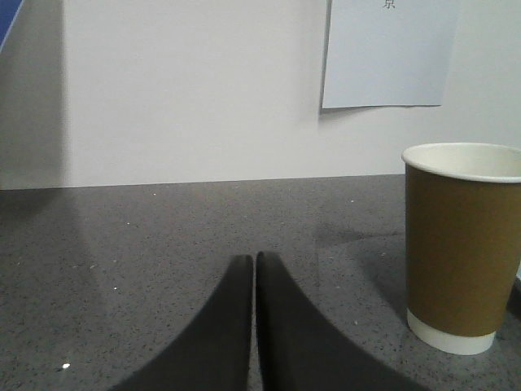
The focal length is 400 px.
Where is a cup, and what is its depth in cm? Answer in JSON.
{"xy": [461, 185], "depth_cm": 23.8}
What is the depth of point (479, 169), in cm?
30.3
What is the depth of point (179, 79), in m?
0.61
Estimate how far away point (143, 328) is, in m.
0.30
